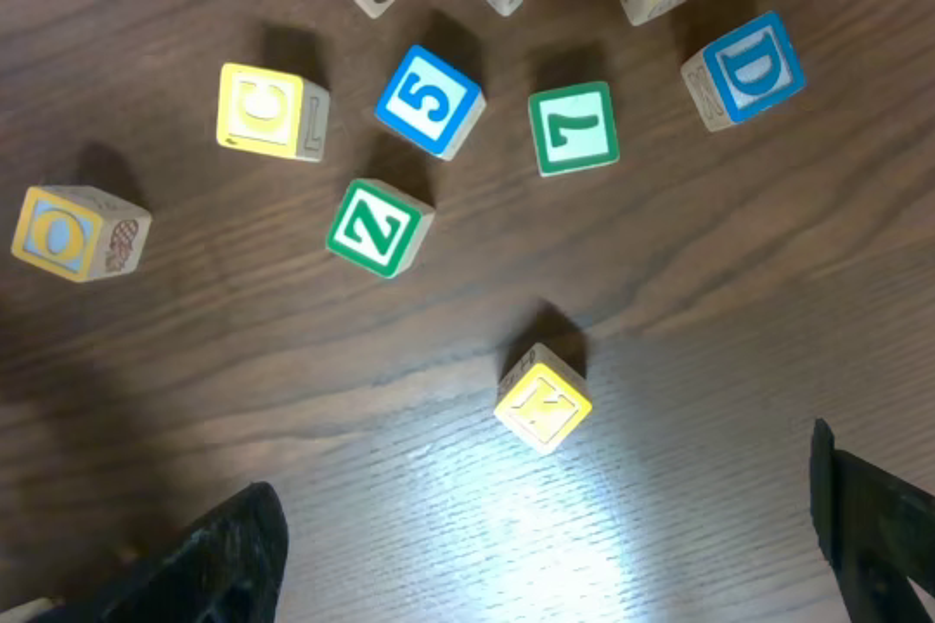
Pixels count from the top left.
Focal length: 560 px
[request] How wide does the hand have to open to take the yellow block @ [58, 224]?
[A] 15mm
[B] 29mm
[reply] [B]
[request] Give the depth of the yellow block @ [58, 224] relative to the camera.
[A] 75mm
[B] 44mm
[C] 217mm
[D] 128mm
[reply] [C]
